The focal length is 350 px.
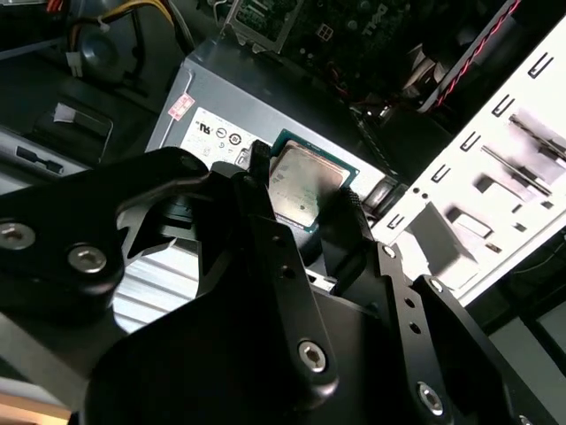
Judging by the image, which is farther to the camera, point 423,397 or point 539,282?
point 539,282

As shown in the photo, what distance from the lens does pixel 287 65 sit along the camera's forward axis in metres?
0.31

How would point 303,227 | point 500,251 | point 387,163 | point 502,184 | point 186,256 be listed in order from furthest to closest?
point 500,251 > point 502,184 > point 186,256 > point 387,163 > point 303,227

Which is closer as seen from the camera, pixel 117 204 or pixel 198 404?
pixel 198 404

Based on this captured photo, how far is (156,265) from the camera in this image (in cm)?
35.2

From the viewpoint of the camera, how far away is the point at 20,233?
0.06m

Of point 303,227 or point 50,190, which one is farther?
point 303,227

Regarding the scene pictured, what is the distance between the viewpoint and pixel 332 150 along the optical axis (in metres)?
0.20

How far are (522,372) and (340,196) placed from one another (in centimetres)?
195.1

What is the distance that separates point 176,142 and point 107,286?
0.474 feet

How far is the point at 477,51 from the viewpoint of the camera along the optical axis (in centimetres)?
16.4

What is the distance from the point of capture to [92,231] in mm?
70

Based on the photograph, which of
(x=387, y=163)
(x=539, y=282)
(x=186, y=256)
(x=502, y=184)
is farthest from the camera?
(x=539, y=282)

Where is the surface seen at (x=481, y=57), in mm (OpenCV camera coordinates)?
(100, -77, 174)

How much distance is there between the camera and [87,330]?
62 mm

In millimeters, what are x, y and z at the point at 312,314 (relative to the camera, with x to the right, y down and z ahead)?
(6, 22, 72)

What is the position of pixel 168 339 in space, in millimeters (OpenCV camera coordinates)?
(-20, 23, 62)

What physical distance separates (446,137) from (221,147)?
0.12m

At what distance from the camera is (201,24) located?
29.5cm

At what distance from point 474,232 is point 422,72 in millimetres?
260

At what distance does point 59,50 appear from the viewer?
0.29 metres

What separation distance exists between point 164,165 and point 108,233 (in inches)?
1.37

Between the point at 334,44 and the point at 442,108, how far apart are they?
0.464 ft
